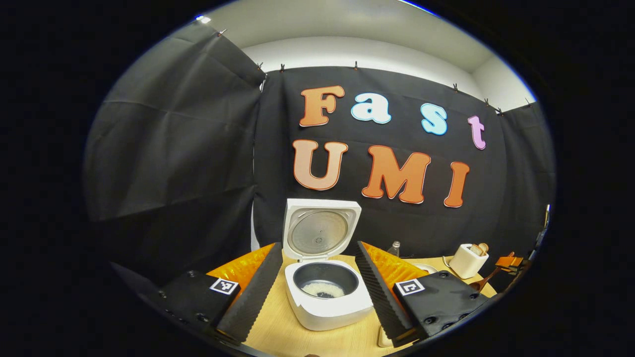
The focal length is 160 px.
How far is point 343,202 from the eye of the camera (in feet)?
1.599

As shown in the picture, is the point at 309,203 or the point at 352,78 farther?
the point at 352,78

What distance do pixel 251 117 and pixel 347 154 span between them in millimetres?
673

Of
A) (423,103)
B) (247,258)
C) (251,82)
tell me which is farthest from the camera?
(251,82)

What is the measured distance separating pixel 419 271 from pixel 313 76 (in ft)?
3.763

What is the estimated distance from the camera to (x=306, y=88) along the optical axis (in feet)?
2.794

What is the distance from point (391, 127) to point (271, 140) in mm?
725

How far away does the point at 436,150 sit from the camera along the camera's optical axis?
671 millimetres

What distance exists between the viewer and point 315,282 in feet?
1.604

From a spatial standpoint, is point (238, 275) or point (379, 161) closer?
point (238, 275)

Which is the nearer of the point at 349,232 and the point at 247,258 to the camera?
the point at 247,258

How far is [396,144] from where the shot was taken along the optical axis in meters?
0.734

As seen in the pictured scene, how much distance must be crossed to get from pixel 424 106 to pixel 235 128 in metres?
1.089

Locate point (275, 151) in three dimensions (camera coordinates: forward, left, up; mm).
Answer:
(965, 259, 208)

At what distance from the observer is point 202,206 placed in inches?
23.12

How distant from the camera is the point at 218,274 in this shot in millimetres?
75

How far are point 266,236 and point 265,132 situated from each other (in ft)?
2.673

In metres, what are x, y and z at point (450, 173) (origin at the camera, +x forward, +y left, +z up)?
(0.653, -0.755, 0.045)

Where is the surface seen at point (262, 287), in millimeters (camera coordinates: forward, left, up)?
(83, 37, -86)

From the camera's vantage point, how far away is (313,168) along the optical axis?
2.907ft

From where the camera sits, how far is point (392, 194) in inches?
29.89

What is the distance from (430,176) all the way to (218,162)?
3.642ft

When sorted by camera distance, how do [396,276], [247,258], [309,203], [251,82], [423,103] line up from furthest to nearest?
[251,82], [423,103], [309,203], [247,258], [396,276]
